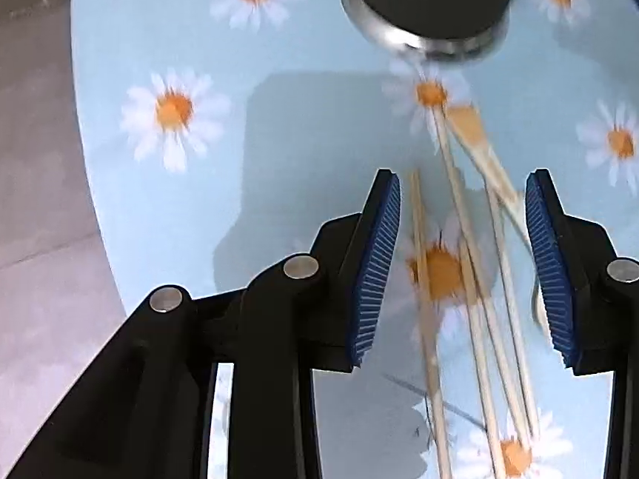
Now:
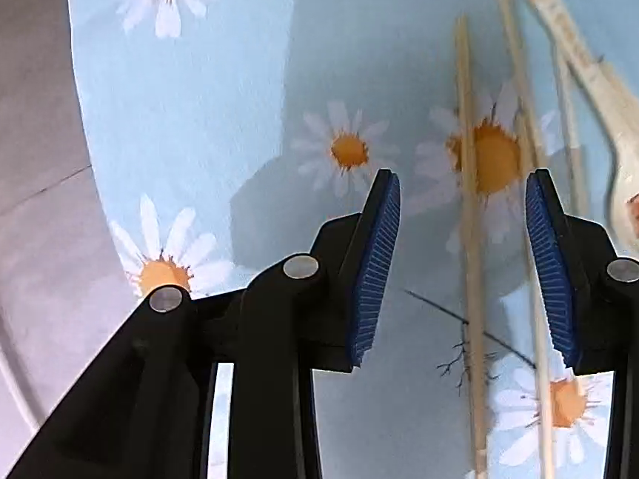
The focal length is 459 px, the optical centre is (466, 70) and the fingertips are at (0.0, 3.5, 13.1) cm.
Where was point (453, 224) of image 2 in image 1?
[414, 321]
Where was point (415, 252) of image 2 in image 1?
[384, 341]
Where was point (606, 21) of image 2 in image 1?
[528, 161]
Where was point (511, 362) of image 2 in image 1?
[466, 426]
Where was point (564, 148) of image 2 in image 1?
[498, 267]
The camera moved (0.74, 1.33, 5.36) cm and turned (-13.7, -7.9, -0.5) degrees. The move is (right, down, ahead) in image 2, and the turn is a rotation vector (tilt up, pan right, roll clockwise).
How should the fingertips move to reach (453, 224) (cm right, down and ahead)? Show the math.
In image 1: (414, 321)
Lens distortion: too large to triangulate
Depth by eye ≈ 16.1 cm
Right of the camera ≈ -0.5 cm
Down from the camera ≈ 5.6 cm
From the fingertips = (right, down, depth) − fingertips = (-0.5, 5.6, 16.1) − (0.0, 3.5, 13.1) = (-0.5, 2.1, 3.0) cm
Between the fingers? no
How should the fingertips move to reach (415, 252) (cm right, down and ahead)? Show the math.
In image 1: (384, 341)
Lens distortion: too large to triangulate
Depth by eye ≈ 15.4 cm
Right of the camera ≈ -1.8 cm
Down from the camera ≈ 6.5 cm
From the fingertips = (right, down, depth) − fingertips = (-1.8, 6.5, 15.4) − (0.0, 3.5, 13.1) = (-1.8, 3.0, 2.3) cm
Between the fingers? no
